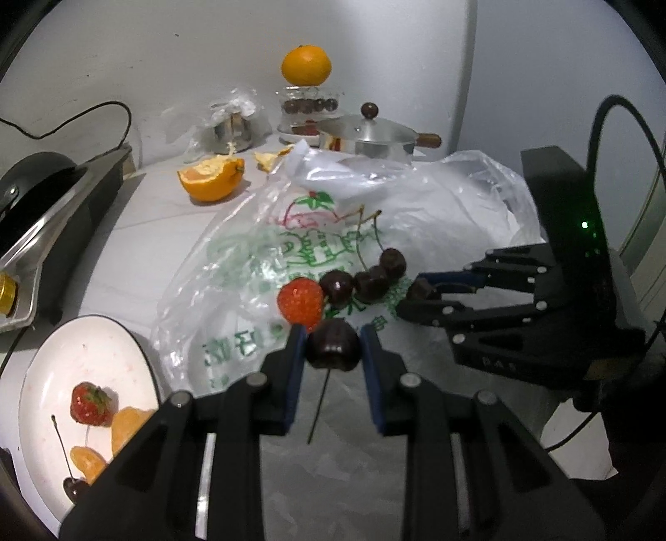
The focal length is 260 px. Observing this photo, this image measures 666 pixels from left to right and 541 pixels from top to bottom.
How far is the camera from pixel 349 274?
0.659ft

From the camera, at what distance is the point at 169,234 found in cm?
26.6

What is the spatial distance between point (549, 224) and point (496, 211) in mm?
157

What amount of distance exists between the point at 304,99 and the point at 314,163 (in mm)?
343

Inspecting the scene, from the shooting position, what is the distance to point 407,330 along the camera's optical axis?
0.623 ft

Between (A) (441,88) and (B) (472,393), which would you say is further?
(A) (441,88)

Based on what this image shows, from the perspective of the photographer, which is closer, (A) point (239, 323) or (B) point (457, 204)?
(A) point (239, 323)

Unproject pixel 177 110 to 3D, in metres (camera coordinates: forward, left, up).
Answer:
(0.410, 0.343, 0.354)

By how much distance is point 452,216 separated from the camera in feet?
0.726

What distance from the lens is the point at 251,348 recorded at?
0.565ft

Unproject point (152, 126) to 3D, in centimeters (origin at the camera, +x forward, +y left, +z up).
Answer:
(40.3, 40.5, 32.2)

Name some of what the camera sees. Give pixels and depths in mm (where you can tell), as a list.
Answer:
- plastic bag (437, 208): 222 mm
- whole orange (306, 65): 349 mm
- white plate (83, 358)
- dark cherry (333, 350): 108 mm
- lidded steel pot (366, 140): 333 mm

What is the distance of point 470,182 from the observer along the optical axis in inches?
8.14

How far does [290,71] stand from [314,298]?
43.0 cm

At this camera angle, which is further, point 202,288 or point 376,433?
point 202,288

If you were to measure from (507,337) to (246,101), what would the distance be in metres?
0.512

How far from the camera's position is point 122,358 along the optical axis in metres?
0.138

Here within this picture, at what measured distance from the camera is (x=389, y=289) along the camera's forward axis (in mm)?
219
